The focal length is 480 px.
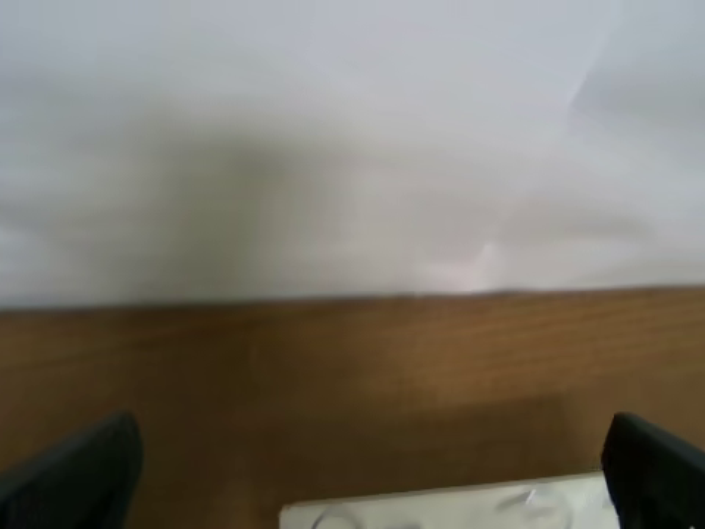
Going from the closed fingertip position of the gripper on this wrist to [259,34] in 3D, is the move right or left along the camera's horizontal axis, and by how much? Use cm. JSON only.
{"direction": "left", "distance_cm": 3.7}

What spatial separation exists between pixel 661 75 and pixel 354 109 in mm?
140

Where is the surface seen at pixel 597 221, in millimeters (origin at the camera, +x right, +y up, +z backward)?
(155, 27, -294)

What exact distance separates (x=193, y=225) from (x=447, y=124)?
0.142 m

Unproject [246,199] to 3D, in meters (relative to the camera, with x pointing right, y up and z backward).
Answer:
(-0.054, 0.033, -0.246)

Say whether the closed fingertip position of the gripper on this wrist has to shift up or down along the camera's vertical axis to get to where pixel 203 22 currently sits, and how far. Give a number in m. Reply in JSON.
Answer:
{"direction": "up", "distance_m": 0.121}

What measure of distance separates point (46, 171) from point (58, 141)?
0.069 feet

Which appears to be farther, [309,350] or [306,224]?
[309,350]

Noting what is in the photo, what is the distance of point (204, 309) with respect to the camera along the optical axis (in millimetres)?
312

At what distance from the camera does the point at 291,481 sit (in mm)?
260

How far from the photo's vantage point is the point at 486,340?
31.6 cm

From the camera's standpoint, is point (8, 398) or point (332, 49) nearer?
point (332, 49)

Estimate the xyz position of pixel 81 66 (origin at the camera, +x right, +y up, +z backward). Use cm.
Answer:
(-9.9, 7.2, -17.7)

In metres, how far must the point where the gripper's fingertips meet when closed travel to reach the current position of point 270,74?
0.148

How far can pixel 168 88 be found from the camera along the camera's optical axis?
0.617 feet

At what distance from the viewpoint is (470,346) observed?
313 mm

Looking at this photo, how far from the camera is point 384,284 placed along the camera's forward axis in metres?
0.319

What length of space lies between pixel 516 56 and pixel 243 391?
0.227 m

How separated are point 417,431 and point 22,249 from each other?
24.2 centimetres

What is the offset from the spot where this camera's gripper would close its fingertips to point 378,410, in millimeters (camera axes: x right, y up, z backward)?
(12, -51, -187)

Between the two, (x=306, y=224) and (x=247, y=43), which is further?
(x=306, y=224)

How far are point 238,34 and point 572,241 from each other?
239mm

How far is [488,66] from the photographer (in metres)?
0.195

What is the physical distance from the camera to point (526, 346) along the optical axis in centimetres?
31.7

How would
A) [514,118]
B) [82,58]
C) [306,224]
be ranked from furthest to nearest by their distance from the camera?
1. [306,224]
2. [514,118]
3. [82,58]

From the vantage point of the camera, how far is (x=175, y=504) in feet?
0.826

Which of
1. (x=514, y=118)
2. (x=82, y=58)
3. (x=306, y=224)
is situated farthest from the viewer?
(x=306, y=224)
